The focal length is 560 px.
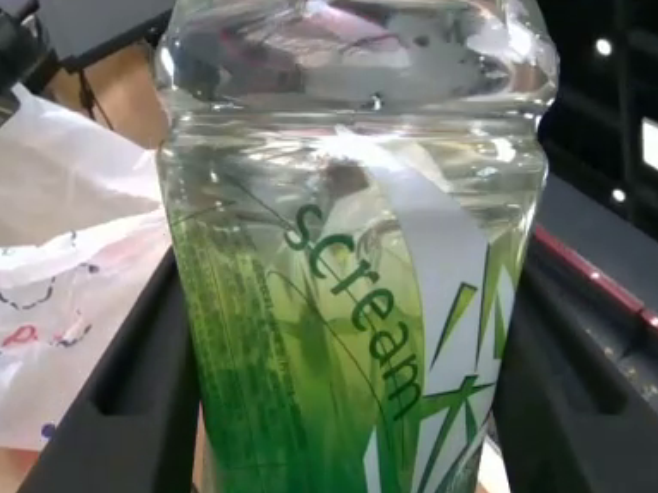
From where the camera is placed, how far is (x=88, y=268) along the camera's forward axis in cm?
25.5

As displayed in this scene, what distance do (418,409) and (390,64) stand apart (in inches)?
1.99

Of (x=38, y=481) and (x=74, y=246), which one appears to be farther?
(x=74, y=246)

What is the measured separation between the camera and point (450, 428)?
0.292 ft

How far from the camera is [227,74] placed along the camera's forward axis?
0.081 m

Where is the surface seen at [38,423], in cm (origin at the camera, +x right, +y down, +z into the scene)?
(-14.0, 8.5, 25.6)

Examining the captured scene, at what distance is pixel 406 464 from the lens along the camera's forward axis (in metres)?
0.087

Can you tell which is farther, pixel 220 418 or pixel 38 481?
pixel 220 418

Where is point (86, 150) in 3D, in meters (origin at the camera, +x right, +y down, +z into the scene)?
(-0.180, -0.071, 0.408)

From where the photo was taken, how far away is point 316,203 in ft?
0.246

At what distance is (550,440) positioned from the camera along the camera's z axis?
0.078 meters

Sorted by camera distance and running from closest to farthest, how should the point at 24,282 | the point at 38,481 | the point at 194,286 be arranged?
1. the point at 38,481
2. the point at 194,286
3. the point at 24,282

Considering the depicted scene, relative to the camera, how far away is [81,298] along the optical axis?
25.9cm

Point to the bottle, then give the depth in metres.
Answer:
[354, 304], 0.078 metres

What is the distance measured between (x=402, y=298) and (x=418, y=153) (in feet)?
0.065

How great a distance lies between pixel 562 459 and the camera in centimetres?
7.4

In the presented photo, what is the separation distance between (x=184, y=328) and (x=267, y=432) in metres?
0.022

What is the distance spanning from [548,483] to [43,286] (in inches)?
8.85
